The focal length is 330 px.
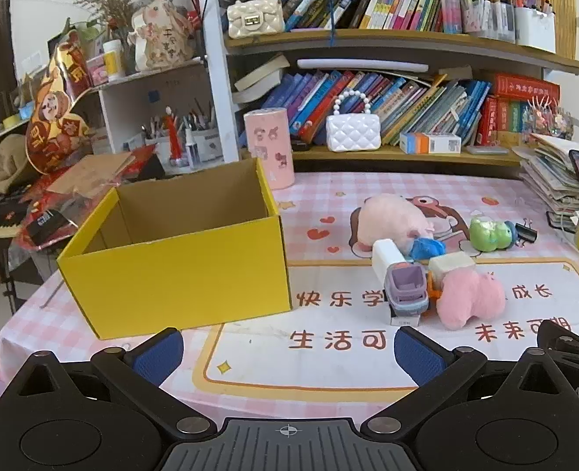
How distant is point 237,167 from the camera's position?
0.482 m

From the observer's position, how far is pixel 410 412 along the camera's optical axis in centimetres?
6.2

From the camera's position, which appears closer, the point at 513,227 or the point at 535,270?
the point at 535,270

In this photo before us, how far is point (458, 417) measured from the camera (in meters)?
0.056

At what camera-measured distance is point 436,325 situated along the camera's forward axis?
1.029 ft

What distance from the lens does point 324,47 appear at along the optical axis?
71.5 centimetres

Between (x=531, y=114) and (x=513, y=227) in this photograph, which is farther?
(x=531, y=114)

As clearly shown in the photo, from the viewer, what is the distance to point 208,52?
647mm

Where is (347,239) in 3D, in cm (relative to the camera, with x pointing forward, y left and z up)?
(48.2, -8.7, -0.5)

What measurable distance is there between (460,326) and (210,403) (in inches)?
10.17

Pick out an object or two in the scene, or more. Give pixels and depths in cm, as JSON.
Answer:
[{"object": "open yellow cardboard box", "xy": [184, 275], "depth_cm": 31.0}]

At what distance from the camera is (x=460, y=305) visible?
29.1cm

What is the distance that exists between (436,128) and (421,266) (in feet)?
1.867

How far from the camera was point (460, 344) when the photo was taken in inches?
11.21

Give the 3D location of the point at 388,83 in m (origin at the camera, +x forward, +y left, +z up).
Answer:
(0.699, -0.236, 0.367)

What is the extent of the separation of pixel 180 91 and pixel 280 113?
0.592 meters

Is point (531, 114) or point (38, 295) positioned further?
point (531, 114)

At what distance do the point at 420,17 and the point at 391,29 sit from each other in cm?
11.7
